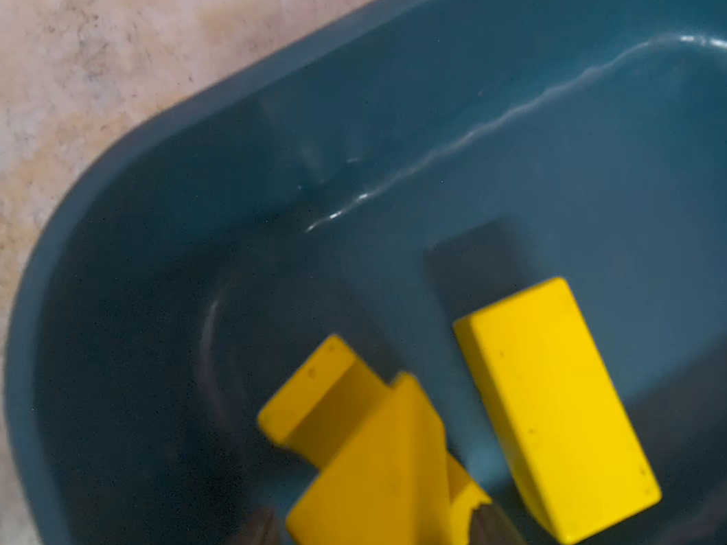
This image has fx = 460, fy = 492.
After a quarter turn to the left, which edge would the dark blue bin located at (x=204, y=103) be closer to, the top or bottom? Bottom
Is the strip of image to the left of the dark blue bin located at (x=204, y=103) wider than the strip to its right? No
Scanning the image left to right, which of the notched yellow block located at (x=317, y=403) or the yellow brick located at (x=556, y=410) would the arm reach last? The yellow brick
After trading the spots of the yellow brick located at (x=556, y=410) and the notched yellow block located at (x=317, y=403), which way would the yellow brick located at (x=556, y=410) have moved in the picture, right or left? Left
